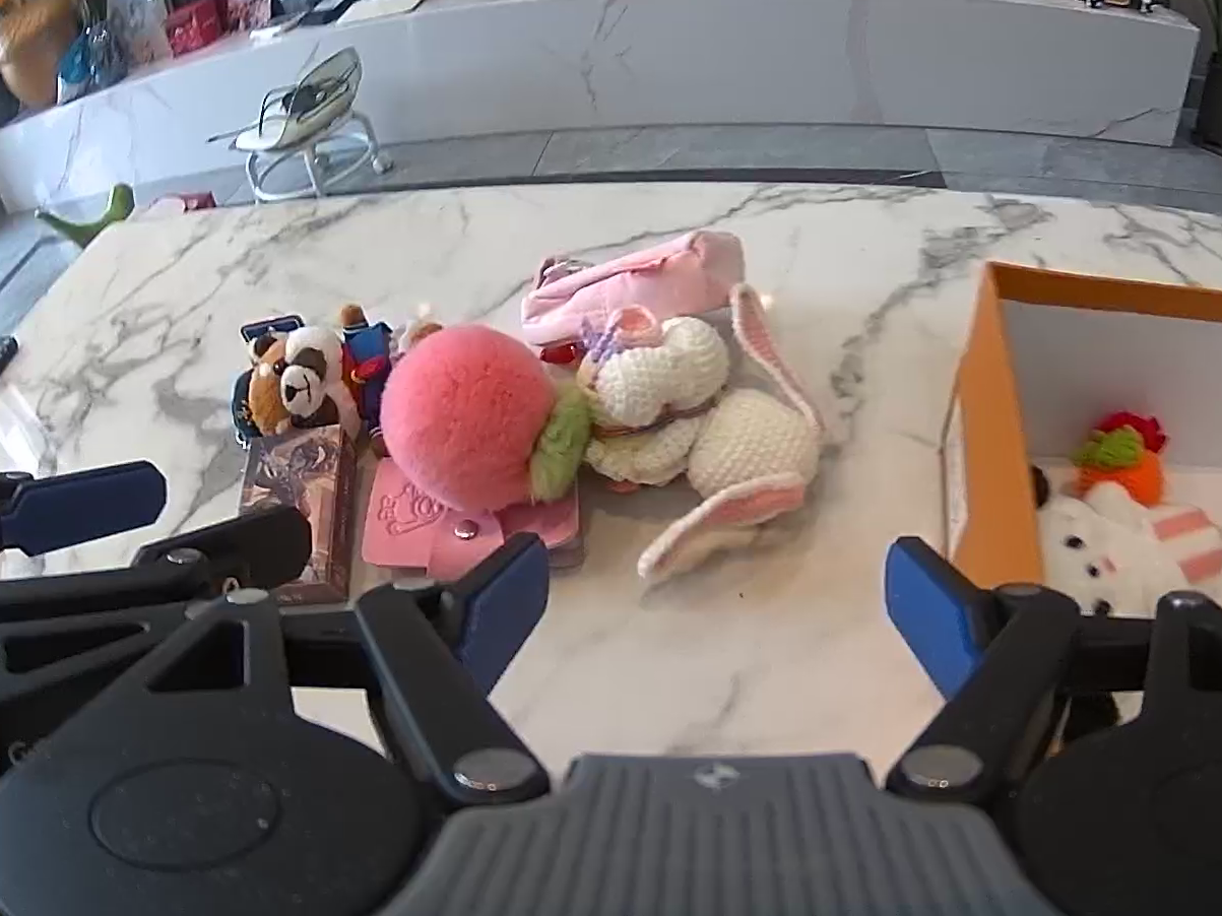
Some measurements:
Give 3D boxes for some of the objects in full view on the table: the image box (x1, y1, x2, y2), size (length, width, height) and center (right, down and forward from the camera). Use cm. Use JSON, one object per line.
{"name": "white crochet bunny", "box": [582, 284, 822, 581], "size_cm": [9.7, 9.3, 8.0], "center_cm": [3.8, -1.2, 33.1]}

